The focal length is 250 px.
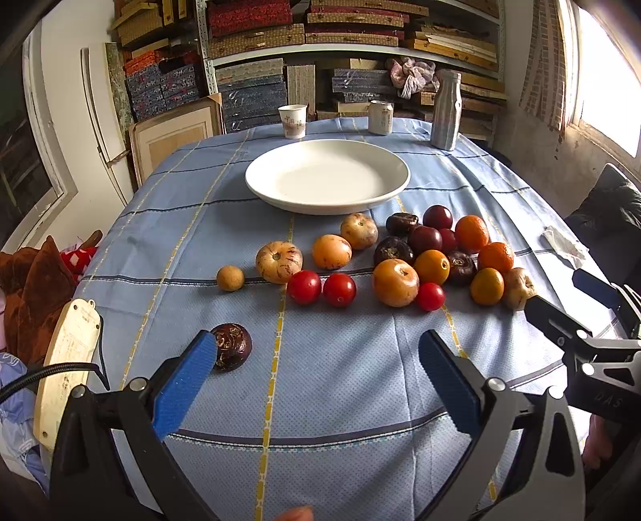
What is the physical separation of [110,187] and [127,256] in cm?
128.3

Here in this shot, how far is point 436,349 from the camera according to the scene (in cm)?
9.0

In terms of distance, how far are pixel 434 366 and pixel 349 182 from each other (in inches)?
13.12

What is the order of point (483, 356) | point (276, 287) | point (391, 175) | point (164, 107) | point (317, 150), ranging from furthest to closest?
point (164, 107), point (317, 150), point (391, 175), point (276, 287), point (483, 356)

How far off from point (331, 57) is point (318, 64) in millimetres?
93

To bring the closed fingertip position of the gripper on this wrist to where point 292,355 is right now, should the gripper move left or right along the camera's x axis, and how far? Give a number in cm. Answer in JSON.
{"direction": "left", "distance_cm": 2.0}

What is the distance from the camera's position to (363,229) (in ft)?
0.85

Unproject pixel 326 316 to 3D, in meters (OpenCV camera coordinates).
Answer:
(0.009, 0.047, 0.219)

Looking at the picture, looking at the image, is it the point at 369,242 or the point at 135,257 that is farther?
the point at 135,257

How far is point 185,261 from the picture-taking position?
27.8cm

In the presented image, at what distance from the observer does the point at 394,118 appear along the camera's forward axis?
633mm

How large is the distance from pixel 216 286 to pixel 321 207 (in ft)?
0.48

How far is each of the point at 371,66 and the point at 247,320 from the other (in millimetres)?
1591

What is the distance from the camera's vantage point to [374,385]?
163 mm

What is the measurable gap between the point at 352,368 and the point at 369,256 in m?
0.13

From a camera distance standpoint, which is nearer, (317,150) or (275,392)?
(275,392)

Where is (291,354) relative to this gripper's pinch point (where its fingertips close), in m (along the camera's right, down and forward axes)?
(-0.020, 0.039, 0.062)

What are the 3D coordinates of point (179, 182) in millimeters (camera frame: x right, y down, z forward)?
(-289, -173, 442)

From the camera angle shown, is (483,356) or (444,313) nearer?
(483,356)

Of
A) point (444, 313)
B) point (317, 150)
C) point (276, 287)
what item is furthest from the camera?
point (317, 150)

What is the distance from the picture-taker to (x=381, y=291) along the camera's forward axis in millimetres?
207

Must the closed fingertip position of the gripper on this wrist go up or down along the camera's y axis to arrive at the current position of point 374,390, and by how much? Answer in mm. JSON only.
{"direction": "down", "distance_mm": 57}

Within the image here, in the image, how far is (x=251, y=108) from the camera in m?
1.20

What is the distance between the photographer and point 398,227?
0.884 ft

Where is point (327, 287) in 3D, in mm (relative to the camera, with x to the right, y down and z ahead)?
(10, 20, 215)

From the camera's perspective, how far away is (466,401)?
6.1cm

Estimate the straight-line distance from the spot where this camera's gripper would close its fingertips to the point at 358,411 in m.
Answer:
0.08
